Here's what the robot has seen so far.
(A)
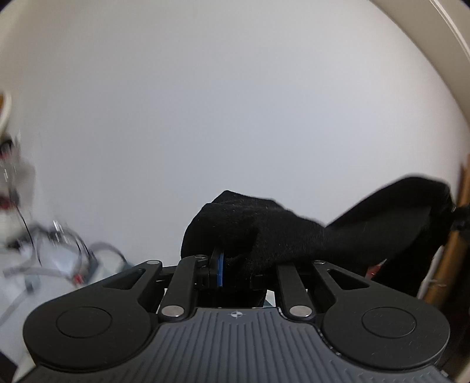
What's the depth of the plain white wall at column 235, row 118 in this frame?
~67.9cm
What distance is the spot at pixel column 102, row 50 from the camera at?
~57.1cm
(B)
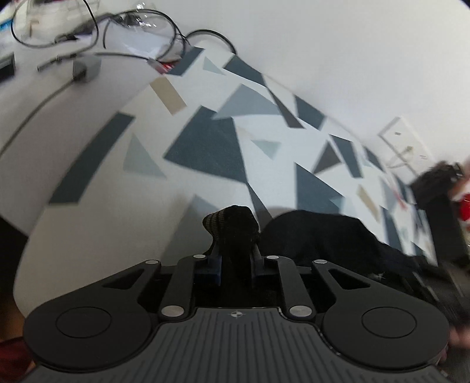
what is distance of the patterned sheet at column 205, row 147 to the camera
~28.2cm
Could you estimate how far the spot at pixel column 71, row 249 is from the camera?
~14.8cm
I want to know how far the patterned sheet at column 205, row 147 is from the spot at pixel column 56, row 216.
~19.9cm
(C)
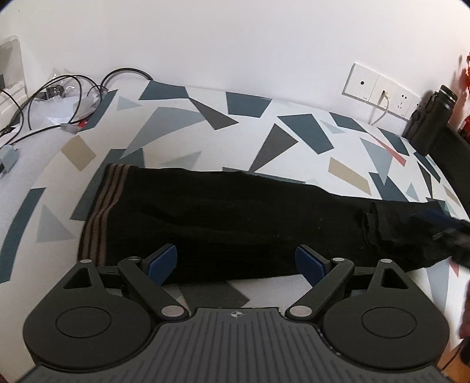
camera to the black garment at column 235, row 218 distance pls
~23.1cm
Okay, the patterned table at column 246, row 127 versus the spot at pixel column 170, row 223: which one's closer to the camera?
the spot at pixel column 170, row 223
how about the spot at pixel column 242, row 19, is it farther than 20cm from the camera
yes
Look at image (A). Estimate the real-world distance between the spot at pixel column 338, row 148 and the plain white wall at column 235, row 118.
~39.1cm
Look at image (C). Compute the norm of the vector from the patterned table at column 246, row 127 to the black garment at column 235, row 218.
~20.1cm
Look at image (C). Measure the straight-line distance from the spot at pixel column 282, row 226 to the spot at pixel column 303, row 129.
~25.1cm
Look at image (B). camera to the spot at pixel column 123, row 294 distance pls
~6.4cm
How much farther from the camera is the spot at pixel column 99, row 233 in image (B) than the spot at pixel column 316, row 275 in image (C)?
5.8cm
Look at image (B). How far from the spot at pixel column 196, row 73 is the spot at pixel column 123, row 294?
~40.7cm
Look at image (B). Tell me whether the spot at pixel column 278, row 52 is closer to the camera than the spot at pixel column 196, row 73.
no
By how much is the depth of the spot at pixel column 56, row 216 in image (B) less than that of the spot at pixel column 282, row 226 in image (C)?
8.6cm
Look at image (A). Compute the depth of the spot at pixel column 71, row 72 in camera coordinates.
~55.9cm
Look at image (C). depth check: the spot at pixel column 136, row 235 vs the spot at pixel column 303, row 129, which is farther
the spot at pixel column 303, row 129
